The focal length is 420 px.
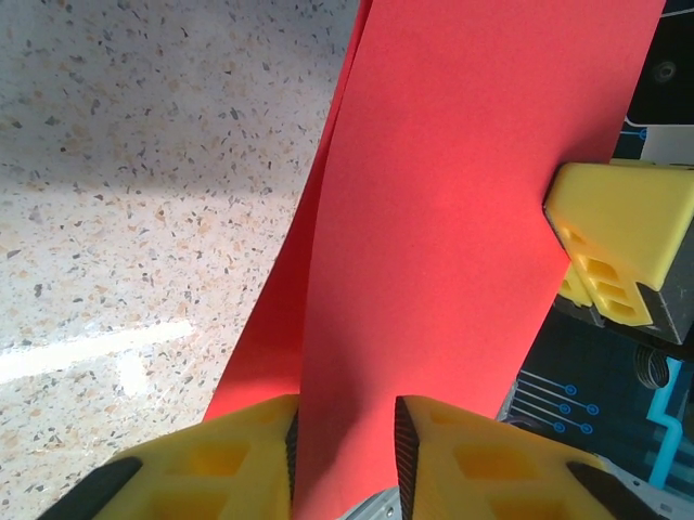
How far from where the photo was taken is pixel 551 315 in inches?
28.59

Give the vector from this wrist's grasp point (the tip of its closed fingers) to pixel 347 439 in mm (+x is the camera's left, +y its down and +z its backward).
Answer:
(1, 8, -5)

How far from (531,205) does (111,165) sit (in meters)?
0.136

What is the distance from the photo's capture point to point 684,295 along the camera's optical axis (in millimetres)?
125

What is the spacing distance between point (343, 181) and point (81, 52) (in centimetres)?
10.5

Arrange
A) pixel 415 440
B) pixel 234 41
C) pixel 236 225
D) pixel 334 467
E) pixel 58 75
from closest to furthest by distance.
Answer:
pixel 415 440 → pixel 334 467 → pixel 58 75 → pixel 234 41 → pixel 236 225

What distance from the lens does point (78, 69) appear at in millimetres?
129

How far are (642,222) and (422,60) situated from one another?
7.8 centimetres

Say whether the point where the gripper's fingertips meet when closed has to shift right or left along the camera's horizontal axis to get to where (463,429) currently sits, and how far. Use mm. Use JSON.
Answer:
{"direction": "right", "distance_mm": 19}

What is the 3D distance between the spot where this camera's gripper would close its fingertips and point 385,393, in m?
0.013

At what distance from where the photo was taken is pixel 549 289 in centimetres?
13.4

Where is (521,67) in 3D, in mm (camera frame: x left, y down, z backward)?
(-42, -46, -101)

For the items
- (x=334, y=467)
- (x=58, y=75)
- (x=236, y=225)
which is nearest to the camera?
(x=334, y=467)

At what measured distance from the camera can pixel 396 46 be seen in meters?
0.081

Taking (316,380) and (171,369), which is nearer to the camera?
(316,380)

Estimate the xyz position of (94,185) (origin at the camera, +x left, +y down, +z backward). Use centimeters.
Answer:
(8.5, -2.5, -14.1)

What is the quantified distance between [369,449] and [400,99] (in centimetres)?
8.4

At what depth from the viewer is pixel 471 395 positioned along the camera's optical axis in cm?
13.0

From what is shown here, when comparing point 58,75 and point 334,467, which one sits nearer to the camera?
point 334,467

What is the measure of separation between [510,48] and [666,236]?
67mm

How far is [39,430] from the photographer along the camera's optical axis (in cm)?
14.7

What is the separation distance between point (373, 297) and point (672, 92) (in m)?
0.161

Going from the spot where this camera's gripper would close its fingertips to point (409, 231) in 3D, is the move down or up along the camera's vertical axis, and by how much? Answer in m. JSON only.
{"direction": "up", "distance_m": 0.041}

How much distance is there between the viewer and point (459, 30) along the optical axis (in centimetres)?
8.8

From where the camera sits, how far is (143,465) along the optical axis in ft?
0.201

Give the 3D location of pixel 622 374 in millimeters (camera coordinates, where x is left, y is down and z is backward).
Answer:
(-438, 182, -662)

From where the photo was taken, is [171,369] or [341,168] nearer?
[341,168]
